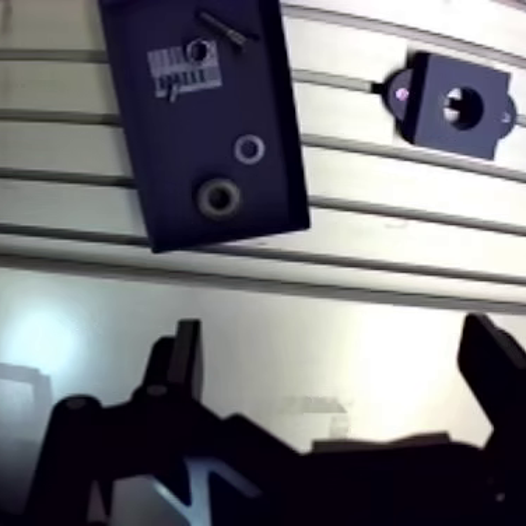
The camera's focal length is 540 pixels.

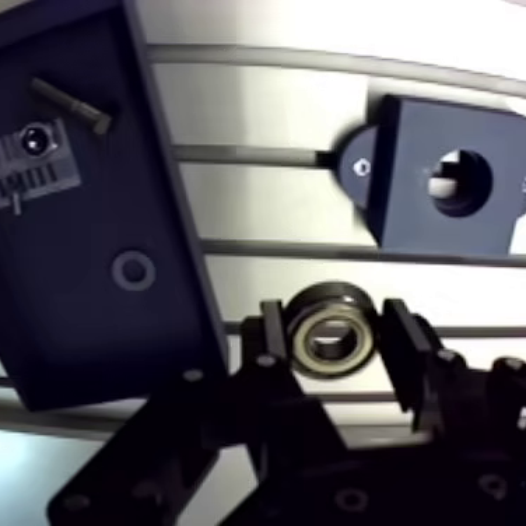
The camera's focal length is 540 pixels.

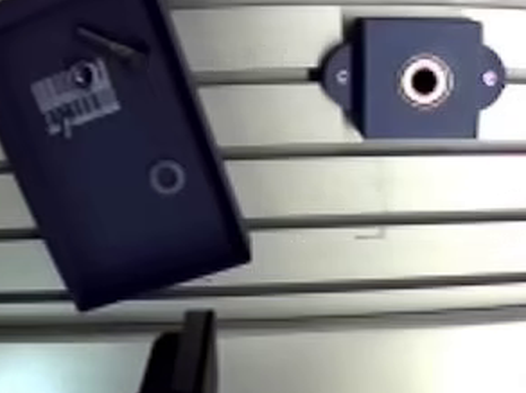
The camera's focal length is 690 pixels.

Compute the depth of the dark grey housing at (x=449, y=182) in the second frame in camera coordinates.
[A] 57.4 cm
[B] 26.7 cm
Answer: B
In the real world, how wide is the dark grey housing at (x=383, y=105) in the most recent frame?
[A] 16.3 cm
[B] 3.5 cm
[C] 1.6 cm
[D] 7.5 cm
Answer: D
